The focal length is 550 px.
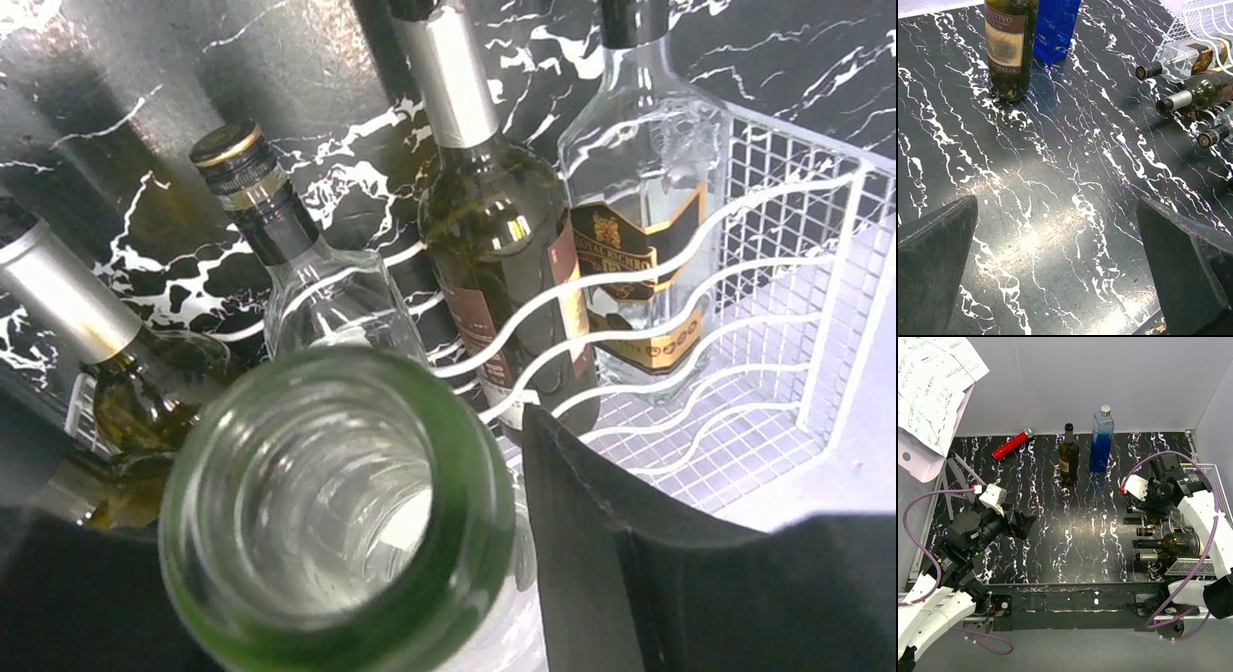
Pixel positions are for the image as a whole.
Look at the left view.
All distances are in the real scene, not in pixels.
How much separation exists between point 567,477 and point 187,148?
23.7 centimetres

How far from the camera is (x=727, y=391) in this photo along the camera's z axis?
351mm

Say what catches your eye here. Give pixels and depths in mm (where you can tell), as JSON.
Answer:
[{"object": "green glass bottle", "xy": [337, 504]}, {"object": "wine rack", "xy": [763, 420], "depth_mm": 356}]

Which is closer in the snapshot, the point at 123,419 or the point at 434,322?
the point at 123,419

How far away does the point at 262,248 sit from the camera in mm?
227

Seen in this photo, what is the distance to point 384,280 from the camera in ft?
0.851

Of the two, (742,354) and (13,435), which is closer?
(13,435)

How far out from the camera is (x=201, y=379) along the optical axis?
0.261 meters

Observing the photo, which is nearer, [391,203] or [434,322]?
[391,203]

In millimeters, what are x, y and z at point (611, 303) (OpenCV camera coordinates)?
(93, -22, 313)

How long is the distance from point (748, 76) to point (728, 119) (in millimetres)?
108

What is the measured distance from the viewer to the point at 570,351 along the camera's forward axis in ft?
1.004

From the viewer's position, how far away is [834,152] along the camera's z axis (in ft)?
0.758

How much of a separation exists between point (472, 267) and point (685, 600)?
8.71 inches

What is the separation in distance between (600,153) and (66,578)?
0.267 meters

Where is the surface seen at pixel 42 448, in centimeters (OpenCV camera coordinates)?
(-11.3, 3.0, 15.1)

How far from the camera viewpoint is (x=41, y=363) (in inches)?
11.19

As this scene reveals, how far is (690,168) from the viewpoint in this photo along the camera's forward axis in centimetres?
25.8
